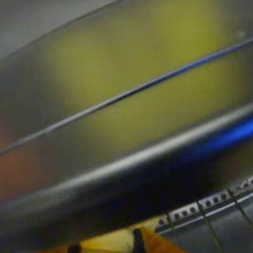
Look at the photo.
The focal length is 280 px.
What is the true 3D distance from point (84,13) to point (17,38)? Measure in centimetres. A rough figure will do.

12 centimetres

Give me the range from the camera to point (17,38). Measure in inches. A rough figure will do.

16 inches

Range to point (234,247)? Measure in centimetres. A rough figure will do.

16 centimetres

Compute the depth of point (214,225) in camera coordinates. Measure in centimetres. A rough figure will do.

18 centimetres

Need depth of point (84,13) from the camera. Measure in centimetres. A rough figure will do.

40 centimetres

